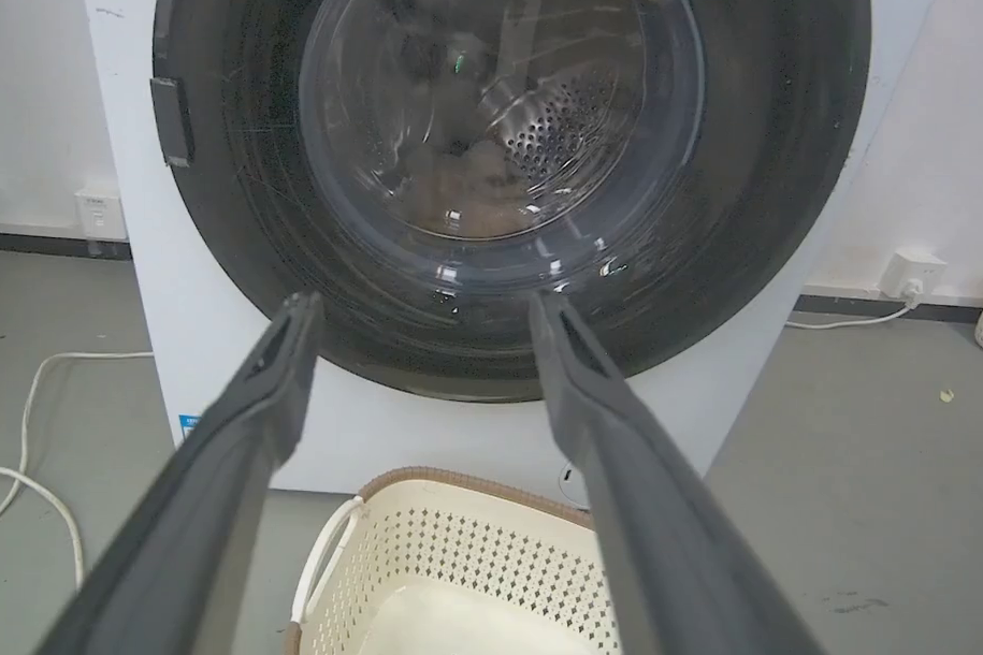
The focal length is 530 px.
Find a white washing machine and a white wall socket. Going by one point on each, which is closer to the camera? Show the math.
White washing machine: pixel (466, 102), depth ≈ 43.8 cm
White wall socket: pixel (915, 268), depth ≈ 103.9 cm
Comparison: 43.8 < 103.9
Closer to the camera: white washing machine
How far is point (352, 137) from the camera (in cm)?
44.5
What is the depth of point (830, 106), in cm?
34.1
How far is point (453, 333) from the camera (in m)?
0.46
